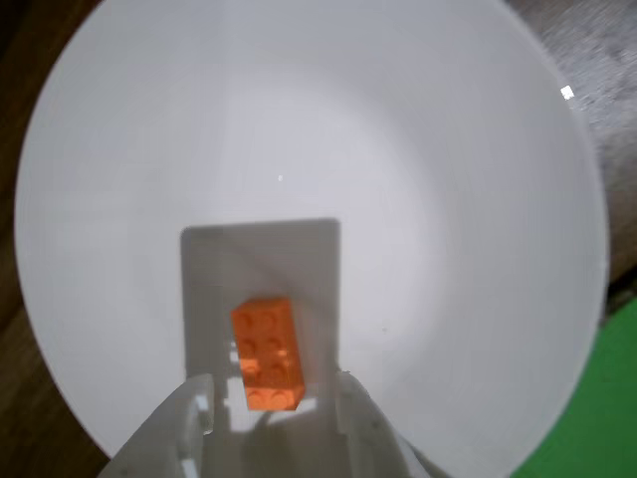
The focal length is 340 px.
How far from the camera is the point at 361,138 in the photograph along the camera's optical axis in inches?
4.19

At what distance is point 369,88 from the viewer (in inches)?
3.89

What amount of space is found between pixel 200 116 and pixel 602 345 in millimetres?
138

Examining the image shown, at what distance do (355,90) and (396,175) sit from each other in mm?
28

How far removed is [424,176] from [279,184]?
46 millimetres

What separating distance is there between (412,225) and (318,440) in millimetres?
81

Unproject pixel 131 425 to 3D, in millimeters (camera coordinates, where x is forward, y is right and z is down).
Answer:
(128, -58, 60)

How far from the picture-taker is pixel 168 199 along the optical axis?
124 mm

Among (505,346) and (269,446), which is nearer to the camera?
(505,346)

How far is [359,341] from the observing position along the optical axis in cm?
11.6

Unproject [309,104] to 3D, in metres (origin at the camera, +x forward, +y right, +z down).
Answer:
(0.107, 0.006, -0.049)

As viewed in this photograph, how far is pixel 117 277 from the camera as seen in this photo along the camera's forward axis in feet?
0.432

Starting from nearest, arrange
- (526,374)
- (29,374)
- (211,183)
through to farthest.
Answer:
(526,374), (211,183), (29,374)

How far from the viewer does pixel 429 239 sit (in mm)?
105

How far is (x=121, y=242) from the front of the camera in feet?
0.425

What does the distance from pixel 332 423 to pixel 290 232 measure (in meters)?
0.068

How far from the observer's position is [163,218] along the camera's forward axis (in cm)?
12.7

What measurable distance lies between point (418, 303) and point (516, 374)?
3.1cm

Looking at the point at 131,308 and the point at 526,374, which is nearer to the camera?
the point at 526,374

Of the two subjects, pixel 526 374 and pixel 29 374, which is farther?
pixel 29 374

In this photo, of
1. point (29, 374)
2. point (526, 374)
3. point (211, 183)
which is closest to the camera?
point (526, 374)

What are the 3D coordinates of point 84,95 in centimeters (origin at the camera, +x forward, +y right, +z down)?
(11.3, -6.7, -5.4)

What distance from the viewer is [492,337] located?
0.319 ft
